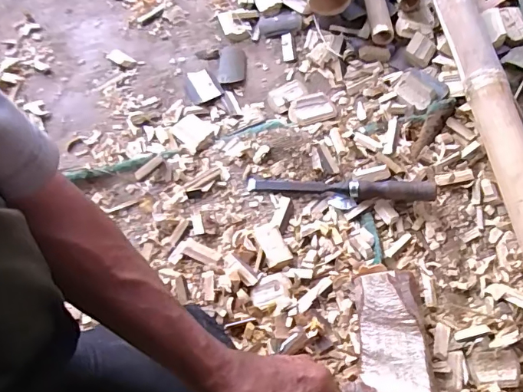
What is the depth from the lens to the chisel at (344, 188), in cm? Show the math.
Edges: (247, 190), (436, 190)
Physical size across the line of sight ≈ 24.6 cm
Size in the image = 436 - 247 = 189 px
Focal length ≈ 450 px
Distance from the camera = focal length · physical size / size in the image = 450 · 24.6 / 189 = 58.6 cm
